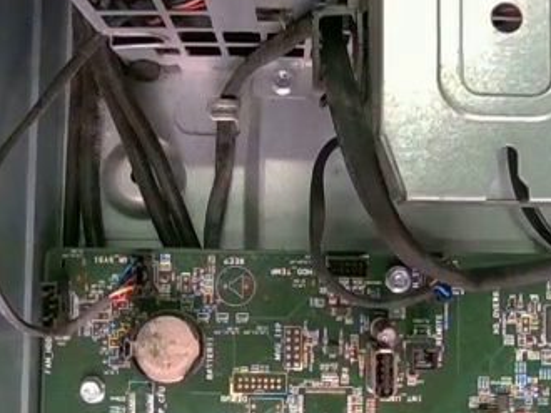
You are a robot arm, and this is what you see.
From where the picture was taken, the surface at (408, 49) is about 5 in away.
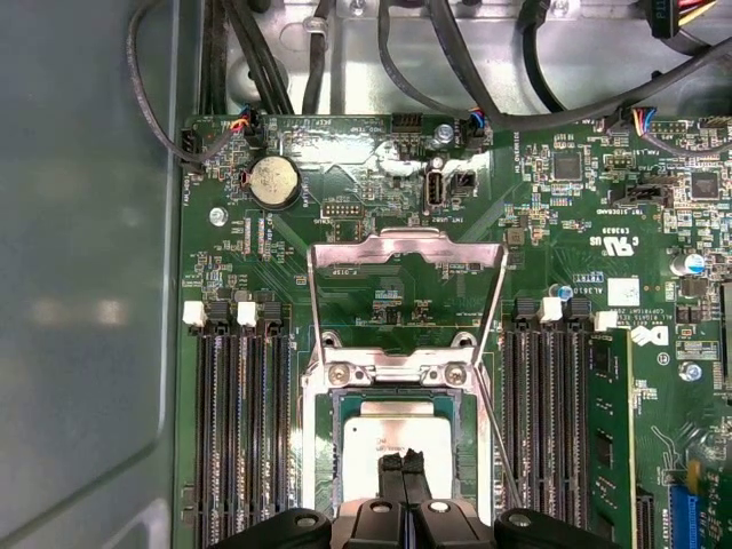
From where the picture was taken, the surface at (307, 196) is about 7 in away.
